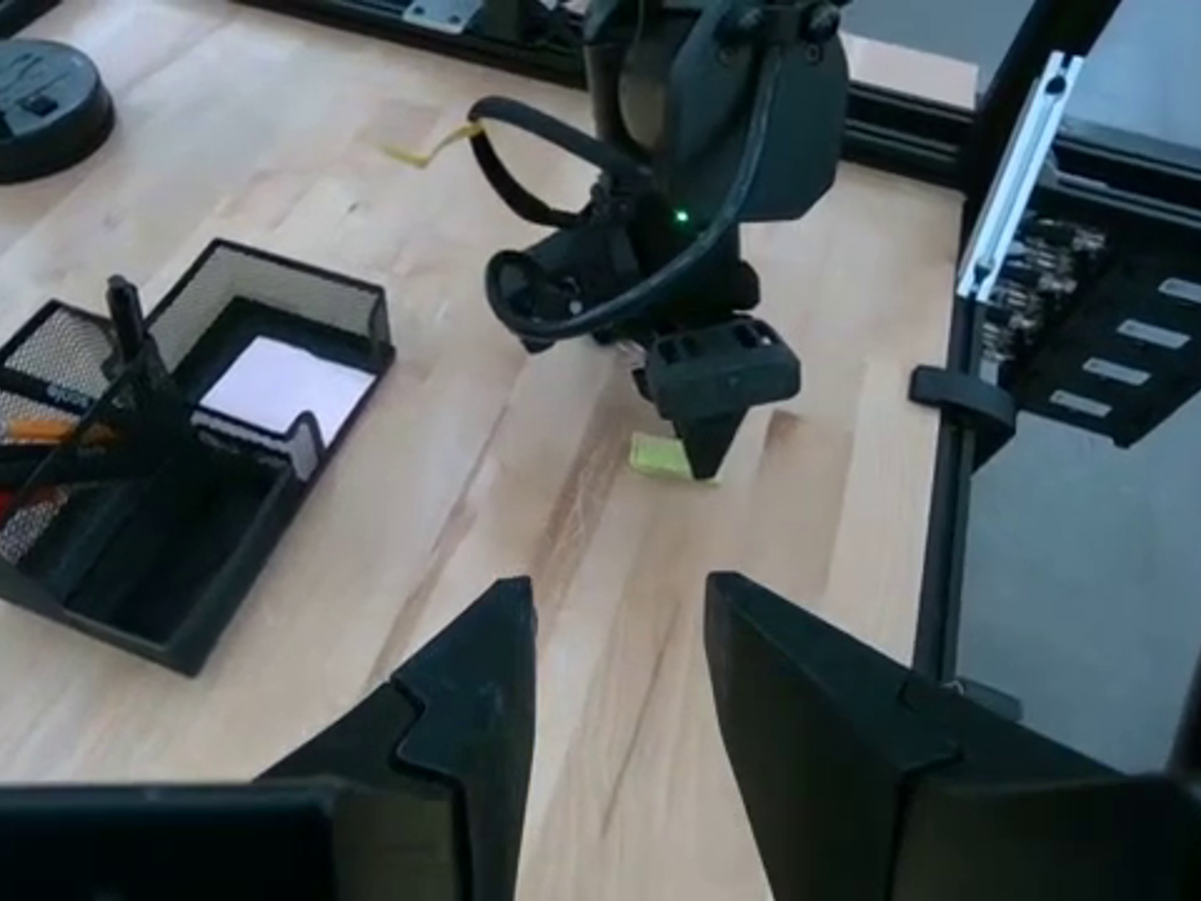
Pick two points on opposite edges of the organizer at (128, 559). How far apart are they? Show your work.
Actual size ~ 21.2 cm
Edge pixels: (48, 616), (254, 249)
Size in pixels = sqrt((254 - 48)**2 + (616 - 249)**2) = 421 px
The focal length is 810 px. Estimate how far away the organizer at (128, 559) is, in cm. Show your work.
Distance = focal length * actual size / size in pixels = 810 * 21.2 / 421 = 40.8 cm
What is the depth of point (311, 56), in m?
0.632
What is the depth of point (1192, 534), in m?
1.430
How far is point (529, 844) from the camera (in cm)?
32.7
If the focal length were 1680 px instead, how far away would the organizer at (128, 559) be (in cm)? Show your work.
Distance = focal length * actual size / size in pixels = 1680 * 21.2 / 421 = 84.6 cm
